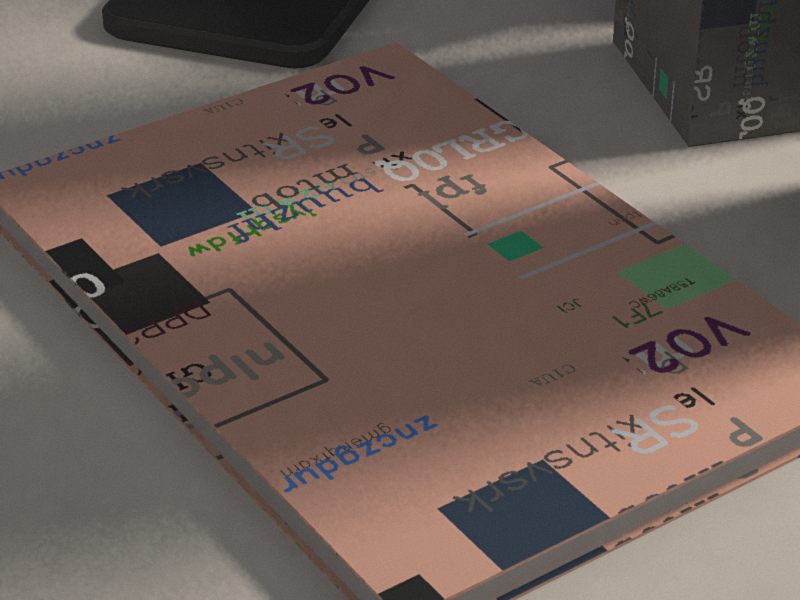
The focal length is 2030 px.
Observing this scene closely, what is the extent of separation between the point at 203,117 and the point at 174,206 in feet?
0.16

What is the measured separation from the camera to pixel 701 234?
56.5 cm

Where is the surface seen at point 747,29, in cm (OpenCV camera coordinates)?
(10.0, -7.8, 58.3)

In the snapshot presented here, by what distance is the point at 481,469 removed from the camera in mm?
467

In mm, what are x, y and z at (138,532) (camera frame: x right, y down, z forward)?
(-60, 53, 465)

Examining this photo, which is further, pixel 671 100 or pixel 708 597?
pixel 671 100

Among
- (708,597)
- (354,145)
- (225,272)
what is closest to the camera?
(708,597)

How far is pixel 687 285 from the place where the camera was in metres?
0.53

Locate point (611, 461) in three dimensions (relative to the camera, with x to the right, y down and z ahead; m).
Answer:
(0.049, 0.037, 0.469)

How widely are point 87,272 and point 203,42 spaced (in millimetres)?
137

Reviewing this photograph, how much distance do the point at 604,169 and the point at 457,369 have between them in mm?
119

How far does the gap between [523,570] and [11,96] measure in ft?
0.86

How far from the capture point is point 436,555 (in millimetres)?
443

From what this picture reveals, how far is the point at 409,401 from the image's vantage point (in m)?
0.49

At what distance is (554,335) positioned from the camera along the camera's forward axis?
509mm

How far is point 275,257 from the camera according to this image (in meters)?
0.54

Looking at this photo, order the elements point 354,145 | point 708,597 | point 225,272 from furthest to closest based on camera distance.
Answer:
1. point 354,145
2. point 225,272
3. point 708,597

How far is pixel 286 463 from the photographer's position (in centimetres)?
46.8

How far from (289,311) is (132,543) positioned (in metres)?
0.08

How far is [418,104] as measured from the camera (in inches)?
23.68

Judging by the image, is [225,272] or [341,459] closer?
[341,459]

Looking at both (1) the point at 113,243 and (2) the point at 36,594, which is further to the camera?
(1) the point at 113,243

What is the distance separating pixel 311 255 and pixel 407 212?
0.03 meters
